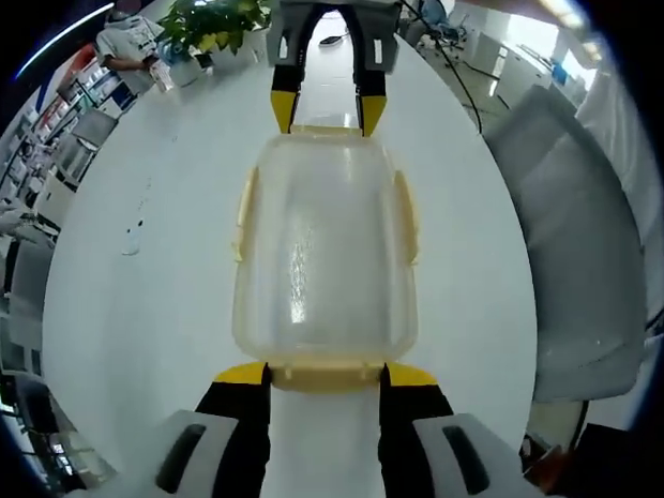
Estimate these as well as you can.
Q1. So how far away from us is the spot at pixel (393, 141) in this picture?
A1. Around 30 centimeters

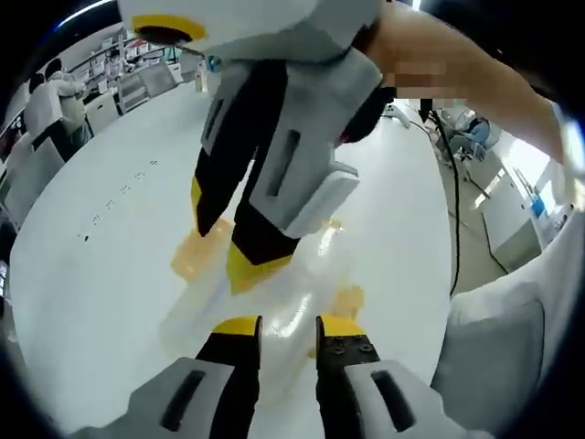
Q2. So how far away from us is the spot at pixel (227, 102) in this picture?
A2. Around 8 centimeters

